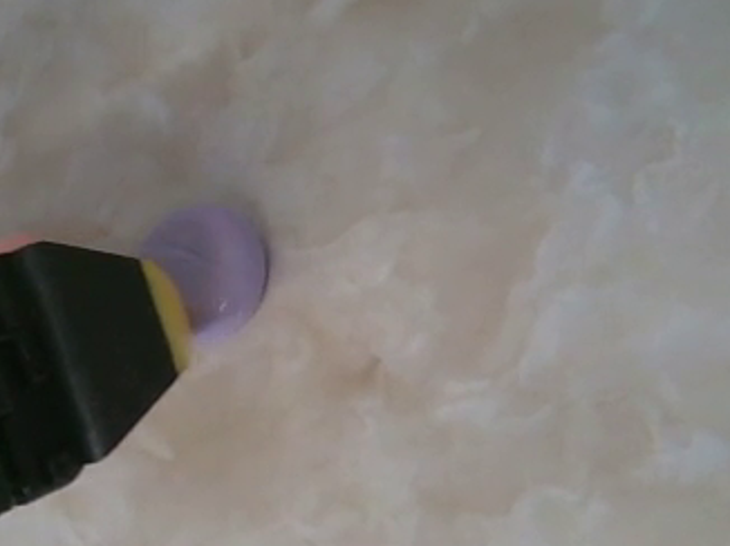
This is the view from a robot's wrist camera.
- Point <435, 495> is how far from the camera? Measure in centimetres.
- 26.2 cm.
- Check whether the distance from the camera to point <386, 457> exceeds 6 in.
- Yes.
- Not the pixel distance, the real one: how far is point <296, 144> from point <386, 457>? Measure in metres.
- 0.113 m.
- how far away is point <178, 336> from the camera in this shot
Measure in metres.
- 0.243 m.
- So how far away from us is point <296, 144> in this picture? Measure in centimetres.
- 31.1 cm.
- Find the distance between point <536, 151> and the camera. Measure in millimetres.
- 273 mm.
